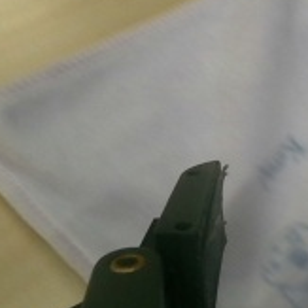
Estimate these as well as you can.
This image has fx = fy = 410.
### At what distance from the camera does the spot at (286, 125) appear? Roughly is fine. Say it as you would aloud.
fifteen centimetres

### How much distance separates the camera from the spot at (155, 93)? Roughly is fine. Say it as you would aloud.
sixteen centimetres

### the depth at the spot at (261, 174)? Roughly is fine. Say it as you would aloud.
fourteen centimetres

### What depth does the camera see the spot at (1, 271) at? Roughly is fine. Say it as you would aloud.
thirteen centimetres

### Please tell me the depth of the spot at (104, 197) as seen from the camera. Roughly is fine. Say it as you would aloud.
fourteen centimetres

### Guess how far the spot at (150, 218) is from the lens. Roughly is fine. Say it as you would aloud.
thirteen centimetres

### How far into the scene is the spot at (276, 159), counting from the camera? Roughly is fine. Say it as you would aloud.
fourteen centimetres

